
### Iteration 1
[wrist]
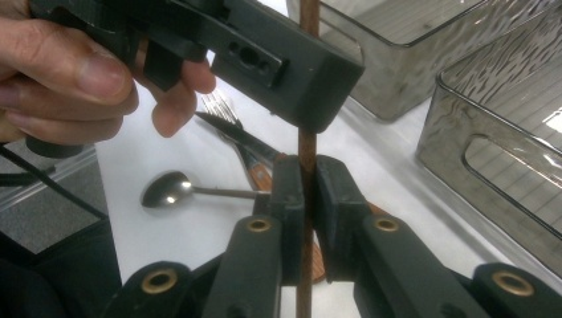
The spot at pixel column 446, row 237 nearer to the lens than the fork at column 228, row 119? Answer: yep
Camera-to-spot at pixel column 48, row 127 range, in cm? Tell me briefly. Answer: It's about 14.6 centimetres away.
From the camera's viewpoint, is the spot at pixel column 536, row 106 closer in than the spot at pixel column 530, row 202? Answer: nope

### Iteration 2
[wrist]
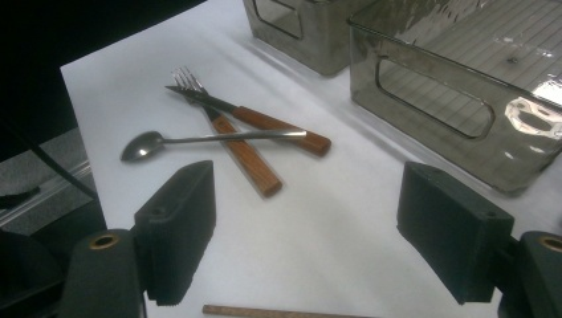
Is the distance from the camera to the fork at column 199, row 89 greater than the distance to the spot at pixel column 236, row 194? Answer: yep
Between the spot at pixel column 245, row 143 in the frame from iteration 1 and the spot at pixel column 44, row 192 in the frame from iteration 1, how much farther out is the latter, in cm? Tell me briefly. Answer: The gap is 90.1 centimetres.
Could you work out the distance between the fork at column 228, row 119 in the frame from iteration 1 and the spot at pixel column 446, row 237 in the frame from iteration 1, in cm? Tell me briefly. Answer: 20.6 centimetres
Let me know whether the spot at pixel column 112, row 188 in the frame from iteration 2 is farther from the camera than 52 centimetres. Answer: nope
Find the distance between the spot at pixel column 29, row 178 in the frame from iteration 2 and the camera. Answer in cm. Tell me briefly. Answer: It's roughly 126.1 centimetres from the lens.
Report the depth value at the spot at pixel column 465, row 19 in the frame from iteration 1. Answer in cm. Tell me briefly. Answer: 19.9 centimetres, roughly.
